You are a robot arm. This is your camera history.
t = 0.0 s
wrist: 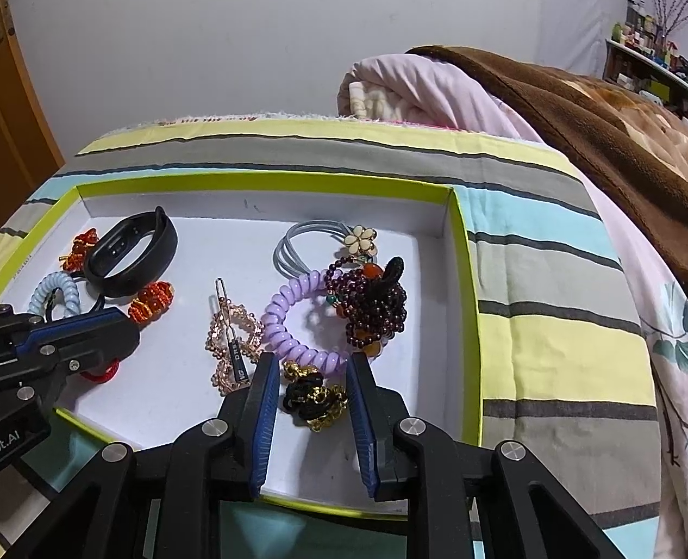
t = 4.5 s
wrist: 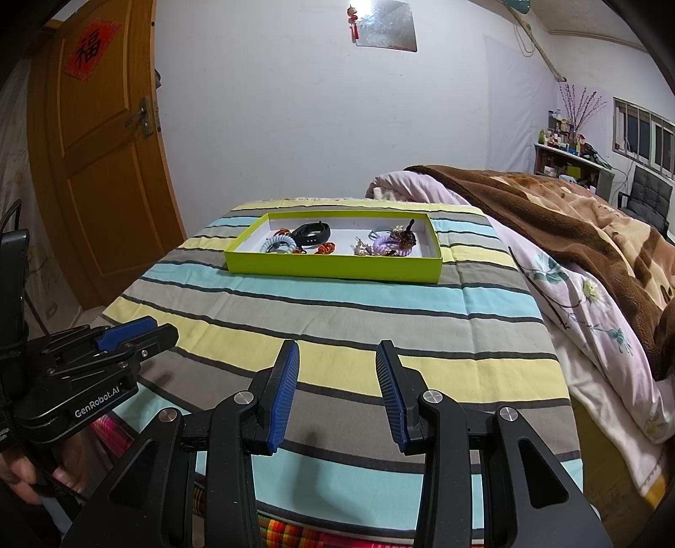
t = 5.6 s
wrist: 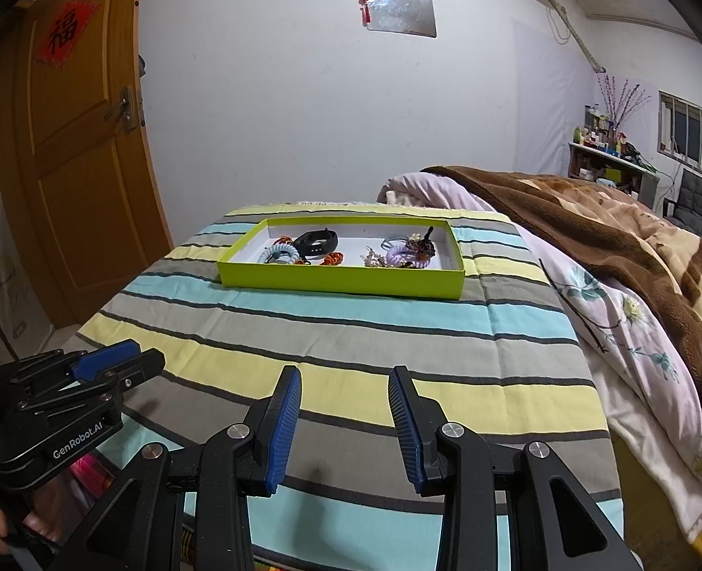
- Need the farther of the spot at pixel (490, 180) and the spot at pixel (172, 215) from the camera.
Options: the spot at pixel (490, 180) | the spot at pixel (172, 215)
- the spot at pixel (172, 215)
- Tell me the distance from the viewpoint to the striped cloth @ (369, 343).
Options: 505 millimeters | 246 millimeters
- 246 millimeters
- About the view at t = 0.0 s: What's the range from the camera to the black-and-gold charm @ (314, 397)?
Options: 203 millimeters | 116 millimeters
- 116 millimeters
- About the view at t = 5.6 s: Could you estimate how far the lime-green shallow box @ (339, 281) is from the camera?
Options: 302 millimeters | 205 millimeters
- 302 millimeters
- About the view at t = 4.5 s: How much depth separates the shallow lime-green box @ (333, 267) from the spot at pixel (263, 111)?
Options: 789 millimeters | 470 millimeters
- 789 millimeters
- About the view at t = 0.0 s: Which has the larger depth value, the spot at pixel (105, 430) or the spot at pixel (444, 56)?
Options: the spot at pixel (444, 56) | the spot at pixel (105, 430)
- the spot at pixel (444, 56)
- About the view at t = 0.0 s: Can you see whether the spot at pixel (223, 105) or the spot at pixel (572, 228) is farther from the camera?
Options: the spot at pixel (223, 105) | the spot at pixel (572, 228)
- the spot at pixel (223, 105)
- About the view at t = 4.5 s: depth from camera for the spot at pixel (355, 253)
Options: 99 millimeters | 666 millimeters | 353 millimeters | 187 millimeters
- 353 millimeters
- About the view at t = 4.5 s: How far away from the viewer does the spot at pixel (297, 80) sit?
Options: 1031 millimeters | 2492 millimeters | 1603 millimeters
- 1031 millimeters
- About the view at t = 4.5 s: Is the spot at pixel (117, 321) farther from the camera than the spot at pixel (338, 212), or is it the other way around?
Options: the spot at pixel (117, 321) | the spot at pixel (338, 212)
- the spot at pixel (338, 212)
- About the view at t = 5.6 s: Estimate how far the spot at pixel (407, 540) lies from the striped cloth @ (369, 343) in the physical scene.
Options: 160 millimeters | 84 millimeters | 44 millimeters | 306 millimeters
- 160 millimeters
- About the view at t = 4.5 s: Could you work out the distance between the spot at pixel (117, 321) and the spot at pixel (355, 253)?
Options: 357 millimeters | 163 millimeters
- 357 millimeters
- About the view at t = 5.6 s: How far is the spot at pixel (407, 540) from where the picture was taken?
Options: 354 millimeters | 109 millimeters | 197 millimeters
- 109 millimeters
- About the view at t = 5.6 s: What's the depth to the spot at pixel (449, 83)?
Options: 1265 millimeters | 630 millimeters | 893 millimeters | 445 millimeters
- 1265 millimeters
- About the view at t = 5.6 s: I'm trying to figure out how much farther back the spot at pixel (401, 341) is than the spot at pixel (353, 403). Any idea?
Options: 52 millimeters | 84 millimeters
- 52 millimeters
